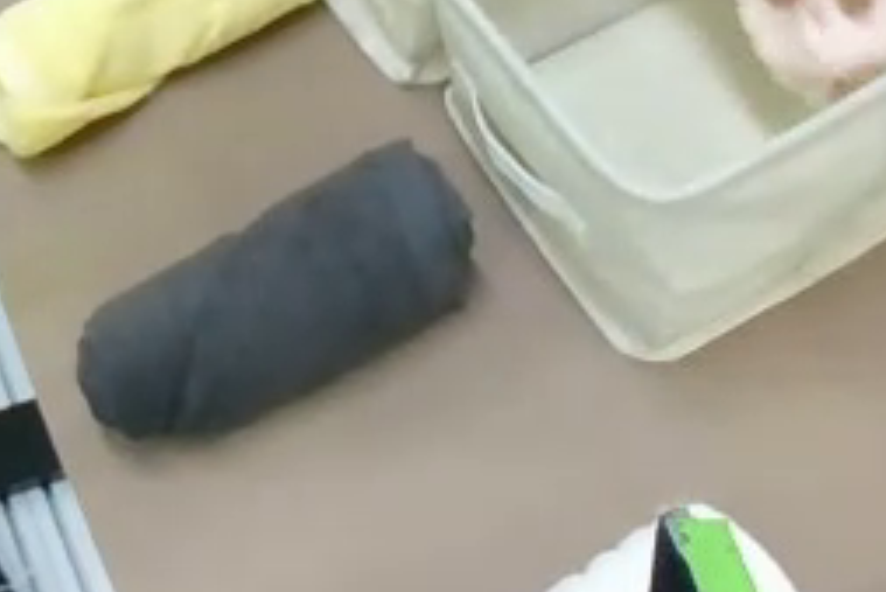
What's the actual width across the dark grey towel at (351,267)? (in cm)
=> 9 centimeters
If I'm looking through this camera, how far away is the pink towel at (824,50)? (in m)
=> 0.60 meters
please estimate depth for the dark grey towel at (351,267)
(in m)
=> 0.62 meters
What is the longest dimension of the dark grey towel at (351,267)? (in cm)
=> 21 centimeters
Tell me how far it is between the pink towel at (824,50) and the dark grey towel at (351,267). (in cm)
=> 26 centimeters
